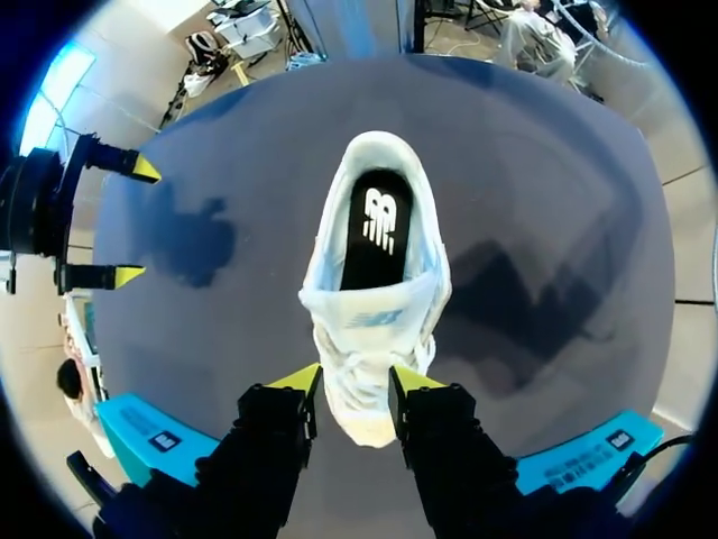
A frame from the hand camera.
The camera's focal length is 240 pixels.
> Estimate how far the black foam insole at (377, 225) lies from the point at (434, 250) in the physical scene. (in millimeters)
Close to 75 millimeters.
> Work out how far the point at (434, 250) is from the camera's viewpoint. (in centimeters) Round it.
Depth: 15 centimeters.
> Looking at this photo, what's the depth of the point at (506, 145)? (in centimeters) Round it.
It's 23 centimeters away.
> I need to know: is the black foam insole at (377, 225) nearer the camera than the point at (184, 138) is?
Yes.
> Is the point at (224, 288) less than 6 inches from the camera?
No.
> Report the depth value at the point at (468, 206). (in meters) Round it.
It's roughly 0.24 meters from the lens.
